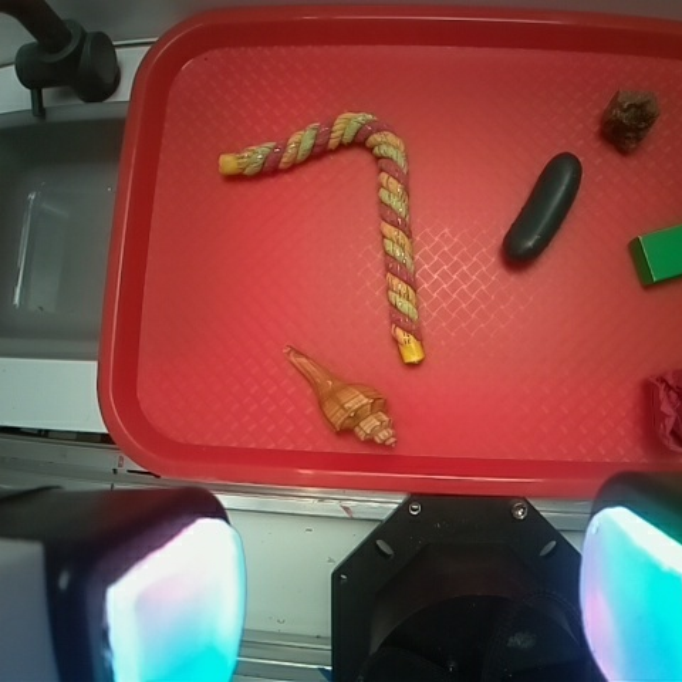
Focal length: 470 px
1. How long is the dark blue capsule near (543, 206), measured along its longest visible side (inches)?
3.1 inches.
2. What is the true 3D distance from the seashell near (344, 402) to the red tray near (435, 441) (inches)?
2.4 inches.
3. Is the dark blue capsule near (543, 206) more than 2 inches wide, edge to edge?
No.
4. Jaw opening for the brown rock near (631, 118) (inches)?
1.2 inches.
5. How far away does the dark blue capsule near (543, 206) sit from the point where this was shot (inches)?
11.1 inches.
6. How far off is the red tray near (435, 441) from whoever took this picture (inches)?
11.3 inches.
